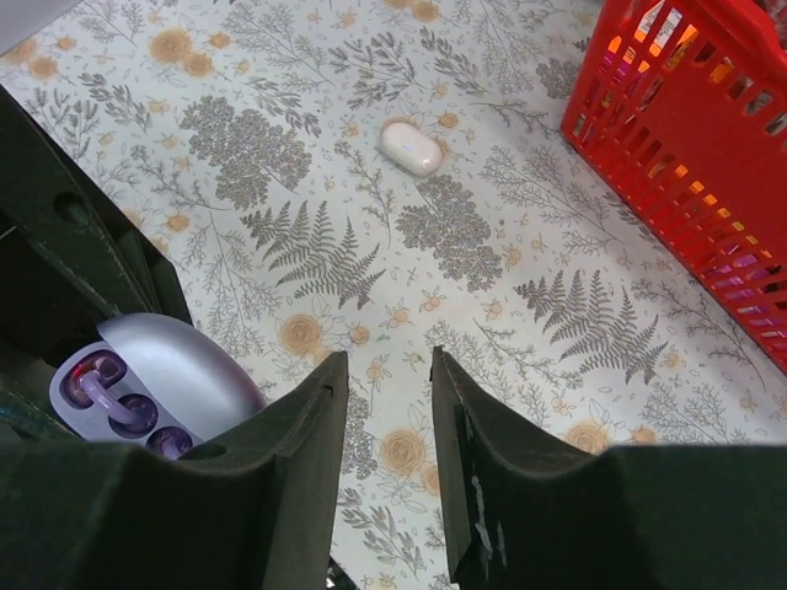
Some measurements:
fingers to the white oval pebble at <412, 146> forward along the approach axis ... 35 cm.
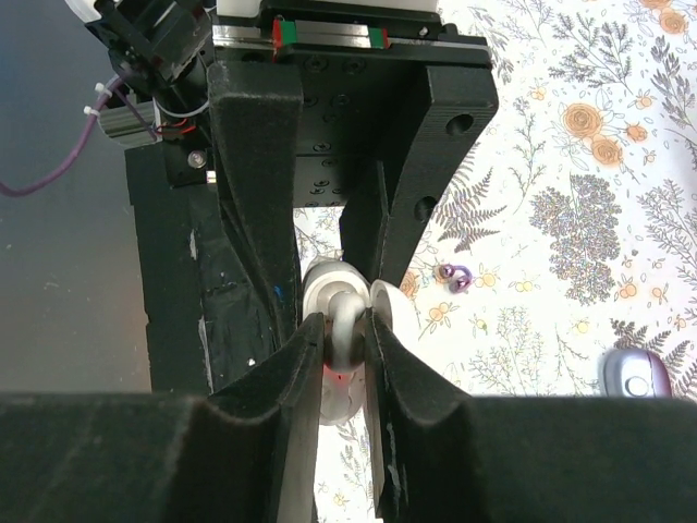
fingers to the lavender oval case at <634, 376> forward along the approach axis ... 8 cm.
